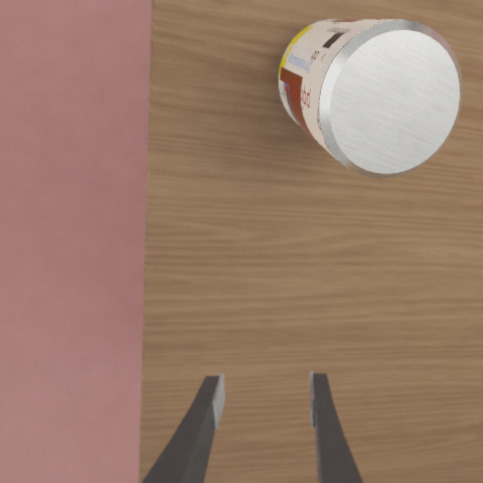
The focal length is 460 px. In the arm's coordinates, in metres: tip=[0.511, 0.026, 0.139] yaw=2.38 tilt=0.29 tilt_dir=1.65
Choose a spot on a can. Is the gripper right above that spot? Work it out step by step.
Can: at (373, 92)
Where the gripper would land: (219, 178)
Offset right in the image ~ 0.069 m
Offset up in the image ~ 0.071 m
Image right, in the arm's axes = (cos(yaw), sin(yaw)) = (cos(2.38), sin(2.38)) = (-0.724, 0.690)
Image up, in the arm's axes = (-sin(yaw), cos(yaw)) = (-0.690, -0.724)
Move = offset right * image right + offset up * image up = 0.069 * (-0.724, 0.690) + 0.071 * (-0.690, -0.724) = (-0.099, -0.004) m
Target = tip + move = (0.511, 0.026) + (-0.099, -0.004) = (0.412, 0.022) m
Length of the move = sqrt((-0.099)**2 + (-0.004)**2) = 0.099 m
Lined up (within 0.02 m)? 0.099 >= 0.02, so no
